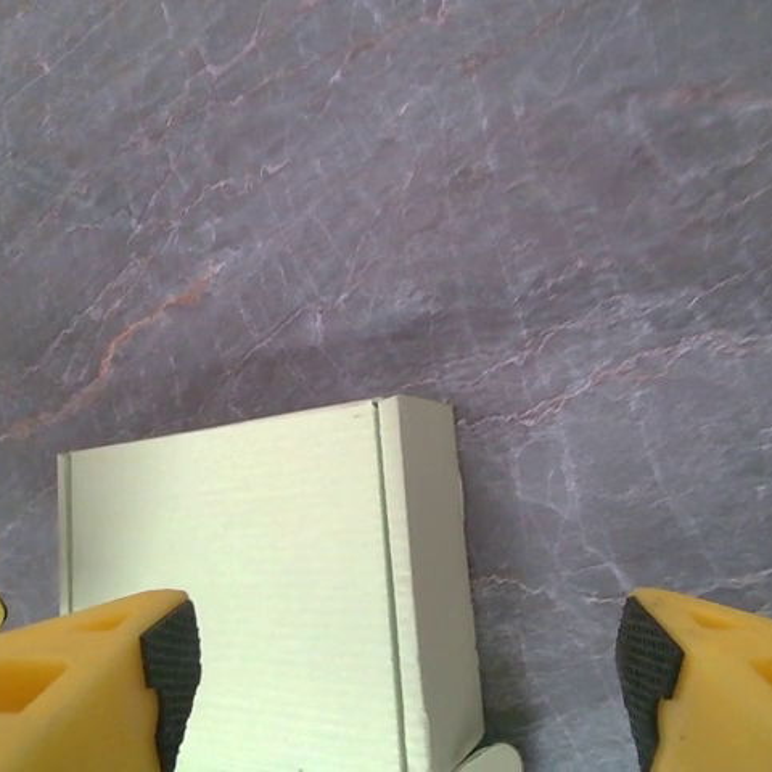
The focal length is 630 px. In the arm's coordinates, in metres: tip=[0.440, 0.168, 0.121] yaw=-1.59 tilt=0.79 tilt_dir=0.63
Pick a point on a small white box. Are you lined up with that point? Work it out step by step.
Small white box: pixel (309, 531)
Spot straight below the gripper: (594, 548)
Gap right in the image ≈ -0.069 m
Gap up in the image ≈ 0.006 m
Image right, in the arm's axes = (cos(yaw), sin(yaw)) = (cos(-1.59), sin(-1.59)) = (-0.019, -1.000)
Image up, in the arm's axes = (-sin(yaw), cos(yaw)) = (1.000, -0.019)
Move = gap right * image right + gap up * image up = -0.069 * (-0.019, -1.000) + 0.006 * (1.000, -0.019) = (0.007, 0.069) m
New position = tip + move = (0.440, 0.168) + (0.007, 0.069) = (0.447, 0.237) m
Length of the move = sqrt(0.007^2 + 0.069^2) = 0.069 m
Lined up (within 0.02 m)? 0.069 >= 0.02, so no
